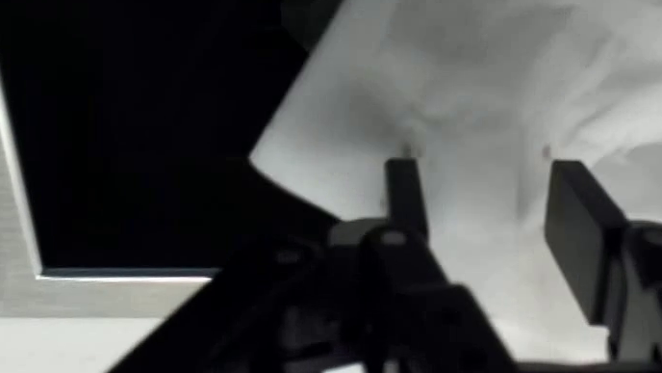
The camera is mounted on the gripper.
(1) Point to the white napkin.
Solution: (531, 8)
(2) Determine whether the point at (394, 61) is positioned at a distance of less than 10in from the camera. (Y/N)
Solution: Y
